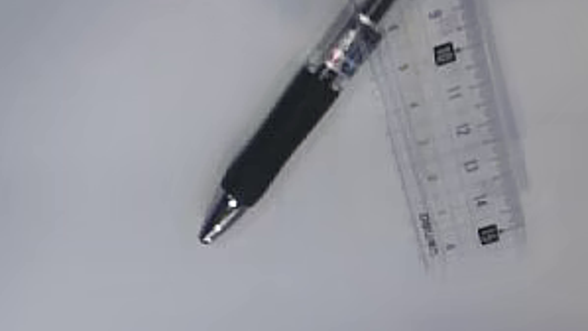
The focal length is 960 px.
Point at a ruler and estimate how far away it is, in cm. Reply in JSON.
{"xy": [435, 64], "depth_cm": 24.6}
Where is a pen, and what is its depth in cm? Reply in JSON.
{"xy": [321, 87], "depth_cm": 24.6}
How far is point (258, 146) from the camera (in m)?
0.25
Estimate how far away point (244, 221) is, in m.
0.27
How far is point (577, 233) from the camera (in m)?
0.29
